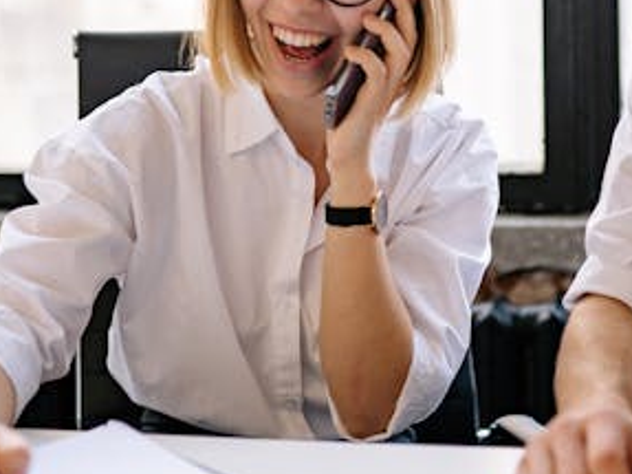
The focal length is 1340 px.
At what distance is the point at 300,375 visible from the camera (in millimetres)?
1619

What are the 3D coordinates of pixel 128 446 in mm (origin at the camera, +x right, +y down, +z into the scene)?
(-156, 176, 1155)

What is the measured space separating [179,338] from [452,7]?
0.53 m

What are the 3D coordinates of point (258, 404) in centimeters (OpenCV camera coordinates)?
(-7, 20, 162)

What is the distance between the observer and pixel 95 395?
178cm

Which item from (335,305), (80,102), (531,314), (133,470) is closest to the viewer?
(133,470)

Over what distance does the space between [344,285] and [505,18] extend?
38.6 inches

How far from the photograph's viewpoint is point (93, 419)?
1.77m

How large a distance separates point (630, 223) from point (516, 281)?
863 mm

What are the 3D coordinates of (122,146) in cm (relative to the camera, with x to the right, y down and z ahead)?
(-22, -11, 158)

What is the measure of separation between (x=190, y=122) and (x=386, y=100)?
24 cm

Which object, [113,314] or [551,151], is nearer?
[113,314]

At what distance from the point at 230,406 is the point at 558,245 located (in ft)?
2.72

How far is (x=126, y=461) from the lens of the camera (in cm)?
112

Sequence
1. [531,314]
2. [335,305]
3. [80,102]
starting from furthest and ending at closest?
[531,314], [80,102], [335,305]

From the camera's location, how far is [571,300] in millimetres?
1472

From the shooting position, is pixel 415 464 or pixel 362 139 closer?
pixel 415 464

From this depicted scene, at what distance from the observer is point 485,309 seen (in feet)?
7.23

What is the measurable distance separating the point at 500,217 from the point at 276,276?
2.65ft

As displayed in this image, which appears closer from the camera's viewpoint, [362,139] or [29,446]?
[29,446]

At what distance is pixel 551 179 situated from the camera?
2315 mm

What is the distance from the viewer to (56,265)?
1.46 m

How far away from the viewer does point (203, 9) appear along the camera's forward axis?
1.66 meters
